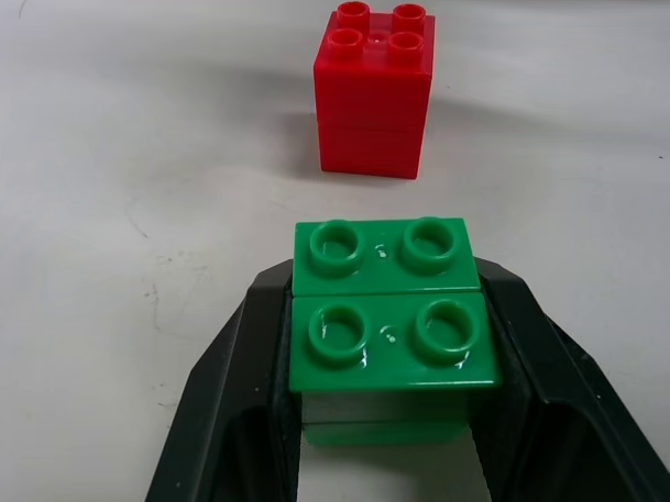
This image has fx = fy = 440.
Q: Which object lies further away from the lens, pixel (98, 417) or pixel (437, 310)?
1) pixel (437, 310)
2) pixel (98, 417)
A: 2
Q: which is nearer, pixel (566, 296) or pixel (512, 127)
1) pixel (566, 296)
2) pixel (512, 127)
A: 1
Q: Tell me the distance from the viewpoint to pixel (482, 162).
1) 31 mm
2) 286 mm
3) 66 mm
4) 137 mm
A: 4
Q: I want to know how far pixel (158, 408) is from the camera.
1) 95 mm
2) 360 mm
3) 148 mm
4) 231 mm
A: 1
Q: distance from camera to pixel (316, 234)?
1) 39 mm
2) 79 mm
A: 2
